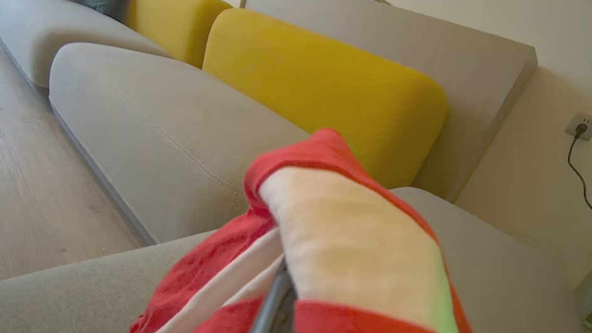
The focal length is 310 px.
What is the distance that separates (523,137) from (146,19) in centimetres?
195.1

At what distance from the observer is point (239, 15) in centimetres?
138.0

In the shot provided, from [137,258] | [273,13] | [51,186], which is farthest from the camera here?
[273,13]

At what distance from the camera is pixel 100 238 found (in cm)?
80.7

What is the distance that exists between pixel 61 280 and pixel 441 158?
3.711ft

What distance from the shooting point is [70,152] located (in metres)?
1.10

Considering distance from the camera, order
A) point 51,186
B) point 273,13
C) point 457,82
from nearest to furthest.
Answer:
point 51,186 < point 457,82 < point 273,13

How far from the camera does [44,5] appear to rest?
1.45 meters

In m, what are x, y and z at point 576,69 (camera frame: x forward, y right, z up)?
(1.028, 1.016, 0.353)

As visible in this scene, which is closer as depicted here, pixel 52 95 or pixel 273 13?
pixel 52 95

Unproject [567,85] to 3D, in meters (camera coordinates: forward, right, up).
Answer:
(1.043, 0.995, 0.298)

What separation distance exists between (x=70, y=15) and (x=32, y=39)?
29.3 centimetres

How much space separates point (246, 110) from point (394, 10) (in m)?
0.76

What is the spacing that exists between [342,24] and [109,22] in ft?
3.78

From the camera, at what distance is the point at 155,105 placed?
77.8 cm

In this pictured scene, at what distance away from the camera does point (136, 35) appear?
1550 mm

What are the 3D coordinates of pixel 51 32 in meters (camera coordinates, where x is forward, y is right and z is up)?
(1.203, -0.918, 0.502)

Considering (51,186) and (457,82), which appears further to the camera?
(457,82)

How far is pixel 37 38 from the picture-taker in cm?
120.5

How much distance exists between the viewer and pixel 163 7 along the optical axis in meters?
1.66

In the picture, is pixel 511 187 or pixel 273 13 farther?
pixel 273 13

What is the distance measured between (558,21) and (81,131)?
1667mm

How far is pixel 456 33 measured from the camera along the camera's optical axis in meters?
1.07
